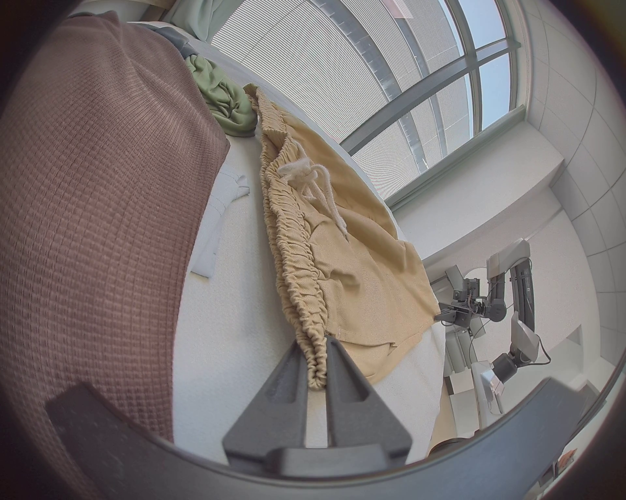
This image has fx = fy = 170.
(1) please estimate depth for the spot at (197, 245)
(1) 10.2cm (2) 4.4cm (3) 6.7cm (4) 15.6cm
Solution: (3) 6.7cm
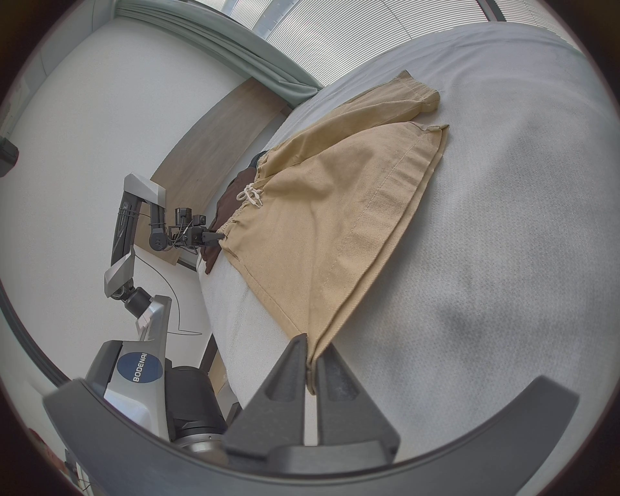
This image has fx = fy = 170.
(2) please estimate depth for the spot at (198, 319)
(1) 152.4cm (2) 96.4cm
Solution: (2) 96.4cm
